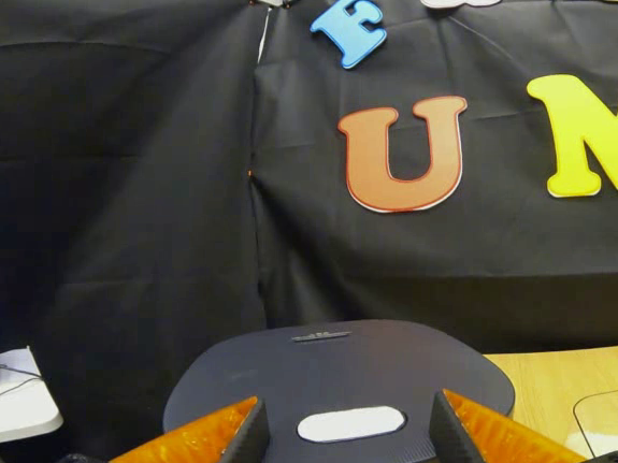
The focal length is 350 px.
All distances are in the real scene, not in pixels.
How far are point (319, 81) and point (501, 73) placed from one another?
49.5 cm

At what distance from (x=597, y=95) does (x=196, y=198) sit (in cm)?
94.5

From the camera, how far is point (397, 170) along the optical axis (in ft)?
2.299

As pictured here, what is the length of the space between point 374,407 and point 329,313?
2.094 feet

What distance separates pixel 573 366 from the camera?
39.8 centimetres

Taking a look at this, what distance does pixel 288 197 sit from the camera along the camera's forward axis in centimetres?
84.2

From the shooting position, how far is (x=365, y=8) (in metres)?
0.772

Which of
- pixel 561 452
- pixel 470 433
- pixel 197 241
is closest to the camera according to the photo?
pixel 561 452

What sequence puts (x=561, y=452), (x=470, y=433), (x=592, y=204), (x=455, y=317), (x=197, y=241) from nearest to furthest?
1. (x=561, y=452)
2. (x=470, y=433)
3. (x=592, y=204)
4. (x=455, y=317)
5. (x=197, y=241)

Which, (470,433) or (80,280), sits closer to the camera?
(470,433)

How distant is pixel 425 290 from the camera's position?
0.636 meters

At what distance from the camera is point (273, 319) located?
87.8cm

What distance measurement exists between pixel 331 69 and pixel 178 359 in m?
0.965

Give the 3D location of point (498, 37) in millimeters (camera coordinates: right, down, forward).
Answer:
(385, -503, 547)

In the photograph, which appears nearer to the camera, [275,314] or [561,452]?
[561,452]

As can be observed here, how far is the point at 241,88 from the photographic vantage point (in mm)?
952

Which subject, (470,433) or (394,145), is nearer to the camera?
(470,433)

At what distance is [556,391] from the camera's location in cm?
34.1

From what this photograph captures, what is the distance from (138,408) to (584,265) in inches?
42.35

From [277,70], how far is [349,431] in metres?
1.064

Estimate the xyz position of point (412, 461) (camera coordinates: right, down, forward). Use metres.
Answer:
(0.039, 0.106, 0.104)

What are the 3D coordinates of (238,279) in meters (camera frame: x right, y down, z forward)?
(-0.189, 0.141, 0.874)

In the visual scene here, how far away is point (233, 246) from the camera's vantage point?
0.885 metres
